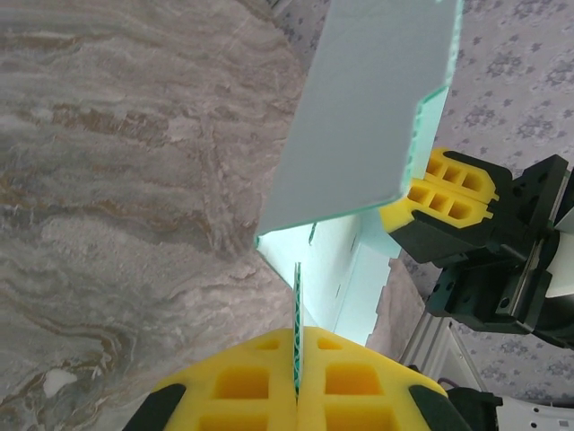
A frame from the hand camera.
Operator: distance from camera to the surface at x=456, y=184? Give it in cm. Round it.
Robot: 20 cm.
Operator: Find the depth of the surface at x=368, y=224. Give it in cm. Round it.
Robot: 27 cm.
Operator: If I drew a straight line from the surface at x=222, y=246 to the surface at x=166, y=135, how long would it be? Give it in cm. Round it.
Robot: 15 cm.
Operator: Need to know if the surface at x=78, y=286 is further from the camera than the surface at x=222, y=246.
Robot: No.
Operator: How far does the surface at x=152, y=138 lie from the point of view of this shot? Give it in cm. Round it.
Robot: 40 cm.
